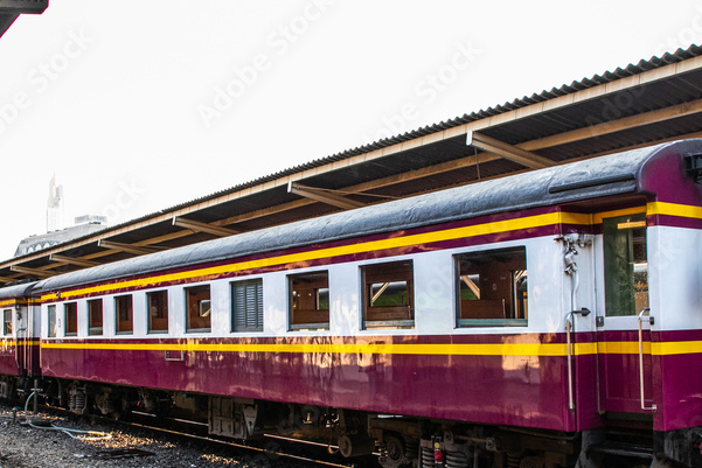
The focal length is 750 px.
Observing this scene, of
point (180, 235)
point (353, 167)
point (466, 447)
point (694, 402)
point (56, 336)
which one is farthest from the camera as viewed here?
point (180, 235)

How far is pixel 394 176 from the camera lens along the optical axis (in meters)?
13.5

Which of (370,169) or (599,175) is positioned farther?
(370,169)

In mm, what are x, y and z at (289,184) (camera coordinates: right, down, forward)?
(-1156, -900, 13992)

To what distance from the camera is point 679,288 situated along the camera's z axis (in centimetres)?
590

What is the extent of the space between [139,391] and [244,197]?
4.31 meters

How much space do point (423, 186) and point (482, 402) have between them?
302 inches

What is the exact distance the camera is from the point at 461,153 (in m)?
12.1

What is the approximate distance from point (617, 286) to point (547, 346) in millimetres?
761

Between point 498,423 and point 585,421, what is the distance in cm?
77

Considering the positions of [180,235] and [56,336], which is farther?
[180,235]

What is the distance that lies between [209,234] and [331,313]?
37.0 ft

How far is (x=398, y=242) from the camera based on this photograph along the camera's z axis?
24.9 feet

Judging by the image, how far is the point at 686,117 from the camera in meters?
9.80

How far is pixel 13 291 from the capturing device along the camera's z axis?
18462 millimetres

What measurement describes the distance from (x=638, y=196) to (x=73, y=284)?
484 inches

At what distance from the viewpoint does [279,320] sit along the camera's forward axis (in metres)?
9.22

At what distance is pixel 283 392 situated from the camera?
9.17 meters

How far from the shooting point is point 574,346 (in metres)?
6.11

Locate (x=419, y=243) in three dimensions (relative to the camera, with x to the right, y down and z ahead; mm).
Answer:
(674, 98, 7363)

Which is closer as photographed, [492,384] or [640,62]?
[492,384]

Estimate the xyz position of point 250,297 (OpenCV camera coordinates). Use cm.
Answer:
(-134, 85, 990)

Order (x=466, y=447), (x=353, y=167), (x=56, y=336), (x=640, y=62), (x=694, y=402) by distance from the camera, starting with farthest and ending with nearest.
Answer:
(x=56, y=336)
(x=353, y=167)
(x=640, y=62)
(x=466, y=447)
(x=694, y=402)
